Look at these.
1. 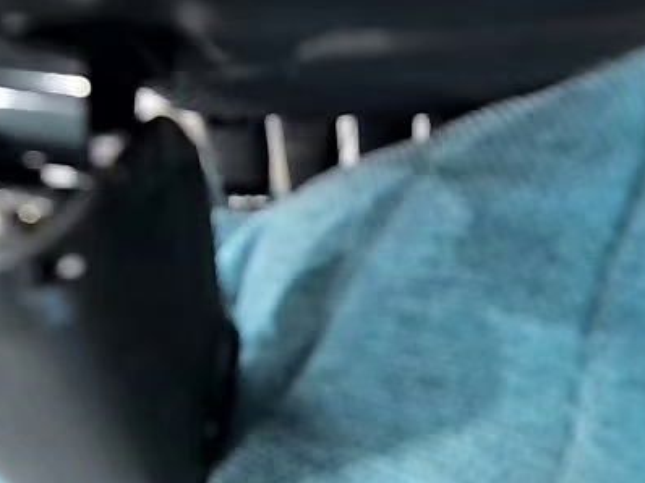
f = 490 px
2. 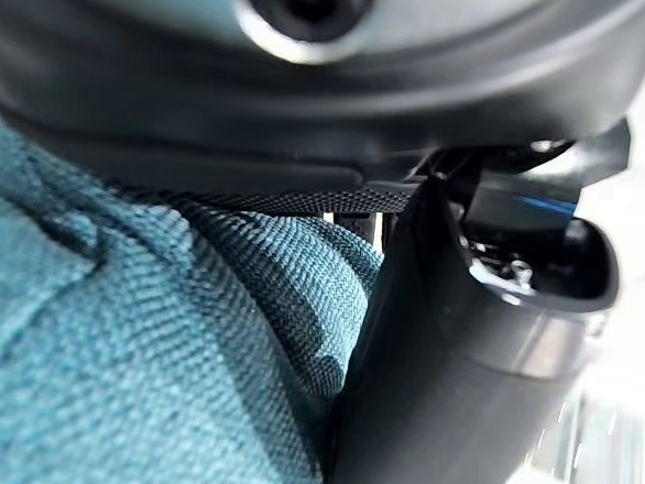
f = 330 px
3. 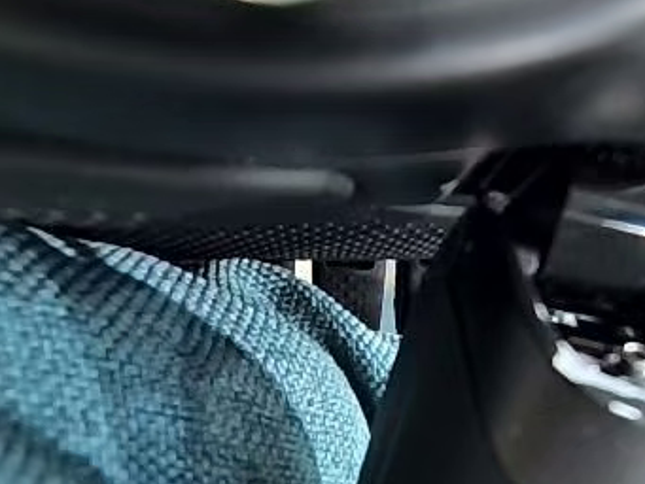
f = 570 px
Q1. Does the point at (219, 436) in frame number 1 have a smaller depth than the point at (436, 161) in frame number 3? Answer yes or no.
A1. no

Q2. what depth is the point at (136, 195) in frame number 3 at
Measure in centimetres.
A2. 8 cm

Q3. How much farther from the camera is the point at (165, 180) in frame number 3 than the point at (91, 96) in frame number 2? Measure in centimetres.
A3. 3 cm

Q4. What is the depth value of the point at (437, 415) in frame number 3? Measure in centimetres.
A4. 6 cm

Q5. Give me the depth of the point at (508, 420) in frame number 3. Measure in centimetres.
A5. 6 cm

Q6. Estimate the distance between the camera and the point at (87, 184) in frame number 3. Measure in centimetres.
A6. 8 cm

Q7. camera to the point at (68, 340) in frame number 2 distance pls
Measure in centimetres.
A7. 5 cm

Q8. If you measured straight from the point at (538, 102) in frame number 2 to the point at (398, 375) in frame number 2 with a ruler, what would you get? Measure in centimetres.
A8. 6 cm

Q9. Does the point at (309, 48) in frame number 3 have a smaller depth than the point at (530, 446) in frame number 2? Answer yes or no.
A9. yes

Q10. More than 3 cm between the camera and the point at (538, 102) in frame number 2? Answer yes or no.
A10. yes

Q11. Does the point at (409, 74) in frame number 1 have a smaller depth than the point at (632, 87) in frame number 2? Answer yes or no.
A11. no

